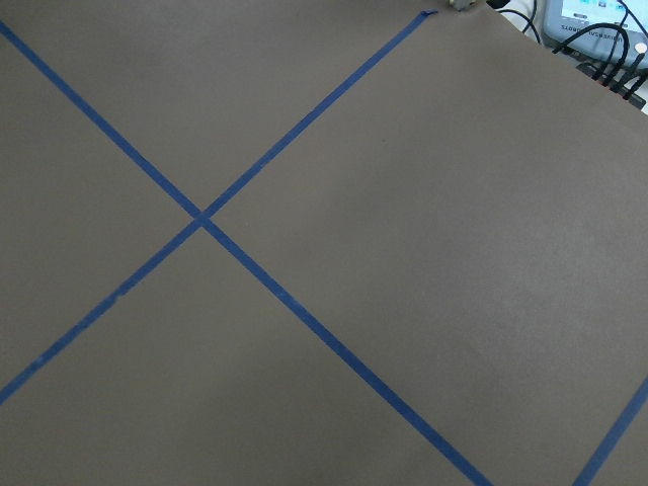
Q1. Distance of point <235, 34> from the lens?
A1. about 52.6 cm

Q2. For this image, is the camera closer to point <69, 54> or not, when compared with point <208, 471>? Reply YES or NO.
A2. NO

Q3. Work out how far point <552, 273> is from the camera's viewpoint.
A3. about 43.3 cm

